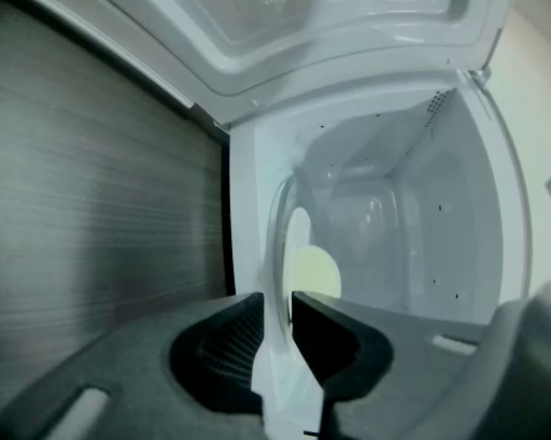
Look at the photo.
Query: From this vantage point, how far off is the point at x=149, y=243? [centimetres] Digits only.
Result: 9.0
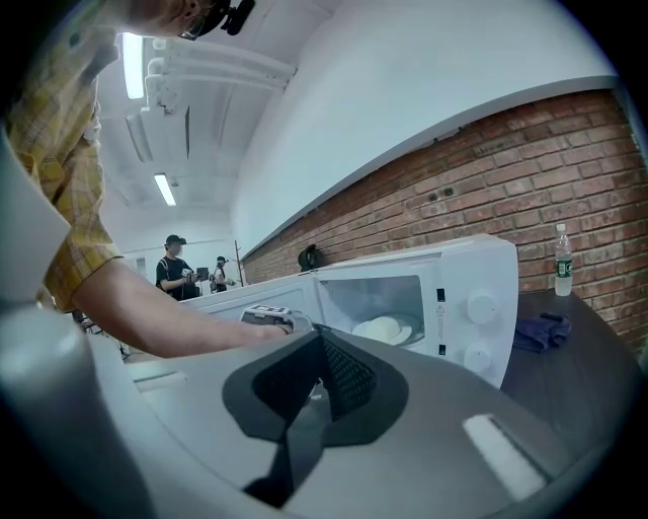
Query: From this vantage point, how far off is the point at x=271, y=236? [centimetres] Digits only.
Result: 180.0
